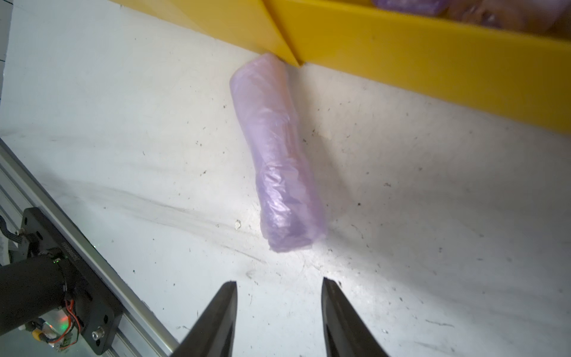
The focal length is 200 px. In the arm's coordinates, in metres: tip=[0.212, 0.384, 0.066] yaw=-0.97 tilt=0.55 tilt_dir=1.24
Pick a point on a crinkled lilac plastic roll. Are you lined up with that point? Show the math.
Crinkled lilac plastic roll: at (275, 148)
Spot straight below the gripper: (305, 253)
Offset right in the image: about -0.012 m
Offset up in the image: about 0.067 m
Image right, in the arm's axes = (cos(yaw), sin(yaw)) = (cos(-0.97), sin(-0.97)) = (0.565, -0.825)
Image up, in the arm's axes = (-sin(yaw), cos(yaw)) = (0.825, 0.565)
Move = offset right * image right + offset up * image up = -0.012 * (0.565, -0.825) + 0.067 * (0.825, 0.565) = (0.048, 0.048) m
New position = tip + move = (0.212, 0.384) + (0.048, 0.048) = (0.260, 0.432) m
Distance to move = sqrt(0.048^2 + 0.048^2) = 0.068 m
Lined up (within 0.02 m)? 0.068 >= 0.02, so no
